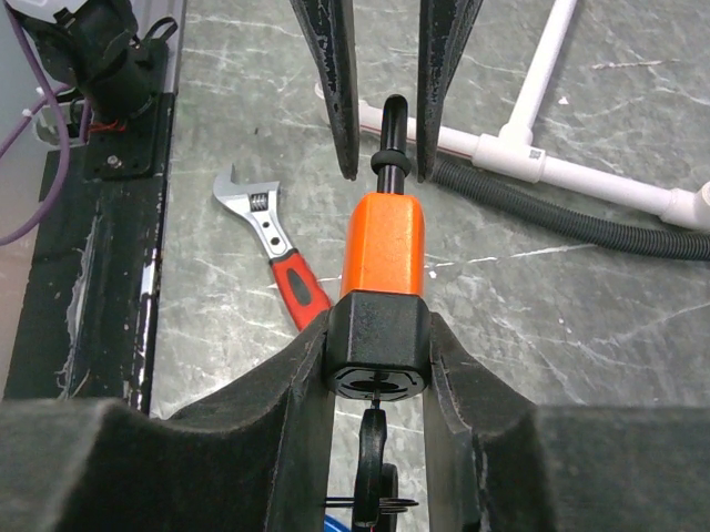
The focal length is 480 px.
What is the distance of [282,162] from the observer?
0.517 metres

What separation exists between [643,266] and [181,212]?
0.454 metres

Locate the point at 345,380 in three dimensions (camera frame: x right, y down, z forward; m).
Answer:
(-0.002, 0.025, 0.105)

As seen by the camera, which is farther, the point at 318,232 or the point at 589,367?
the point at 318,232

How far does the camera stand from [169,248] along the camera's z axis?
19.12 inches

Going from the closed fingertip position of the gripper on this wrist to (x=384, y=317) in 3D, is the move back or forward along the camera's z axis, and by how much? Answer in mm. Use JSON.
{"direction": "back", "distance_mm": 51}

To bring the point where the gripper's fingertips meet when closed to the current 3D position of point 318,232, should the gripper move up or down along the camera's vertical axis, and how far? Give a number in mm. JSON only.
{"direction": "up", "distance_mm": 51}

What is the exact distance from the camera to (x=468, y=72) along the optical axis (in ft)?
1.793

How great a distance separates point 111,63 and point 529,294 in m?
0.453

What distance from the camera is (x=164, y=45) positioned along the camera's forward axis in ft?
1.960

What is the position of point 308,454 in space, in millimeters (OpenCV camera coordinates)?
(-8, 35, 91)

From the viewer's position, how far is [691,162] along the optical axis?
0.468 m

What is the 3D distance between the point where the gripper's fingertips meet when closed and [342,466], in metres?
0.276

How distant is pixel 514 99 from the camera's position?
52.4cm

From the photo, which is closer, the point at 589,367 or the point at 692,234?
the point at 589,367

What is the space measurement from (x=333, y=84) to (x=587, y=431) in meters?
0.126

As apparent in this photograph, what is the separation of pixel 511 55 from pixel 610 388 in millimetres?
390

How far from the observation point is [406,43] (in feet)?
1.884

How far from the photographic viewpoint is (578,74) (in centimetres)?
53.1

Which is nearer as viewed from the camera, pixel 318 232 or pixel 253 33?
pixel 318 232

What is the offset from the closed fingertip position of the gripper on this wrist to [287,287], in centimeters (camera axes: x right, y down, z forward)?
(-6.7, 0.1, 29.0)

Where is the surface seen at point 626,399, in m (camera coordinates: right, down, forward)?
(0.226, 0.111, 0.380)

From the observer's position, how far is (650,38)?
0.544 metres

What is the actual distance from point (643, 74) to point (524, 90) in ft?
0.513

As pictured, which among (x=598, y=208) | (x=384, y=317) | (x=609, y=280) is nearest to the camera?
(x=384, y=317)

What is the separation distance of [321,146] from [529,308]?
27.3cm

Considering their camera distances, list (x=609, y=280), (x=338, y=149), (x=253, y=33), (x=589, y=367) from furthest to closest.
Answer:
(x=253, y=33) > (x=609, y=280) > (x=589, y=367) > (x=338, y=149)
